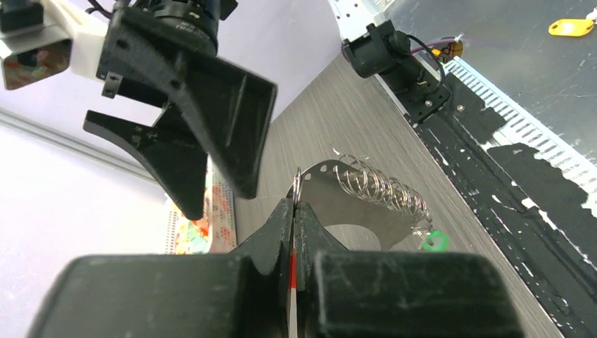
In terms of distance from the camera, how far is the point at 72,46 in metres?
0.189

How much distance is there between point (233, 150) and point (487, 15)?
1.770 ft

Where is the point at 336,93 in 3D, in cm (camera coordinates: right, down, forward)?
(9.1, -18.7, 73.4)

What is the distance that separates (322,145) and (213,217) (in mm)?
313

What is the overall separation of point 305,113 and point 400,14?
1.028 ft

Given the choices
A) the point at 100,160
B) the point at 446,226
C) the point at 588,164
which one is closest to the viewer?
the point at 588,164

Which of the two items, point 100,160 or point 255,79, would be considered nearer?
point 255,79

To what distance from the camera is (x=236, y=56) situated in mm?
784

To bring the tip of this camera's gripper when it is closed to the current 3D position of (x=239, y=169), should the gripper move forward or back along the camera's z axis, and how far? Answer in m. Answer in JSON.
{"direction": "forward", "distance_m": 0.040}

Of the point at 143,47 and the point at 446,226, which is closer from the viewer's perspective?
the point at 143,47

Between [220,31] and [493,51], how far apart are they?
0.579 m

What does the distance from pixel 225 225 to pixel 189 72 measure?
0.629 metres

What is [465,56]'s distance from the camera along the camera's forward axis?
1.656ft

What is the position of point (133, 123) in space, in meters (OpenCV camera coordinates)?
(-0.138, -0.040, 0.253)

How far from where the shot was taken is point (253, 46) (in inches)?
30.34

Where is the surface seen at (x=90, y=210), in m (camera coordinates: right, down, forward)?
(-0.556, 0.105, 0.807)

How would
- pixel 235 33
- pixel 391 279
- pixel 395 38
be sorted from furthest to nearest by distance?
pixel 235 33
pixel 395 38
pixel 391 279

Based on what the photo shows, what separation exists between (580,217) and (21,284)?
36.66 inches

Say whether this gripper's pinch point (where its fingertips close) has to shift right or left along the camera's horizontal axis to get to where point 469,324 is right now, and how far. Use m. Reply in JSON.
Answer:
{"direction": "right", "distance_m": 0.019}

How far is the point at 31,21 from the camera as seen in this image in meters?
0.173

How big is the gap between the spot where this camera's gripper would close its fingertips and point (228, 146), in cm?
6.5

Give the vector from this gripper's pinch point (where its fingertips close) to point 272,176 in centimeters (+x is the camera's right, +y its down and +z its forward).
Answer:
(-6.5, -0.4, 63.8)

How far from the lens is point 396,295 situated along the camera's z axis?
0.032 m

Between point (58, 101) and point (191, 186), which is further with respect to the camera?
point (58, 101)

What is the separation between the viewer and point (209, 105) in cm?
18.4

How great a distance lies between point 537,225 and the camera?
342 mm

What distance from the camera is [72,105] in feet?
2.659
